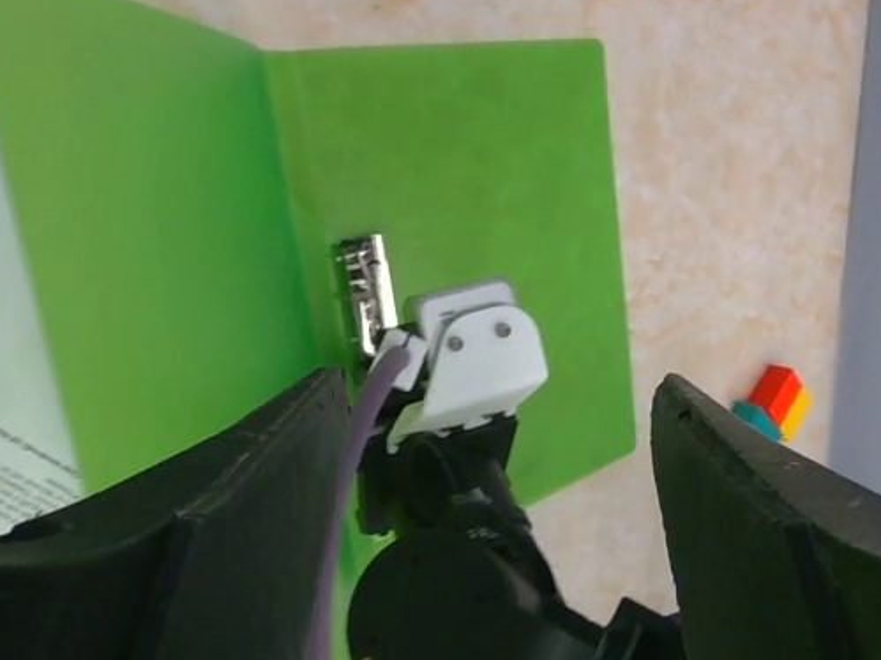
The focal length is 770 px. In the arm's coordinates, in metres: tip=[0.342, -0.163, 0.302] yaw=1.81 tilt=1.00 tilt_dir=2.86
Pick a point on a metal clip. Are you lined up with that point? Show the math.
Metal clip: at (362, 249)
Where the gripper would land if lowered straight down: (139, 307)
Error right in the image ≈ 0.123 m
Error up in the image ≈ 0.030 m
Image right, in the arm's axes = (cos(yaw), sin(yaw)) = (cos(1.81), sin(1.81)) = (-0.237, 0.972)
Image up, in the arm's axes = (-sin(yaw), cos(yaw)) = (-0.972, -0.237)
Move = error right × image right + error up × image up = 0.123 × (-0.237, 0.972) + 0.030 × (-0.972, -0.237) = (-0.058, 0.112) m
New position = tip + move = (0.342, -0.163) + (-0.058, 0.112) = (0.284, -0.051) m
Distance to move = √((-0.058)² + 0.112²) = 0.126 m
Lined up (within 0.02 m)? 0.126 ≥ 0.02, so no
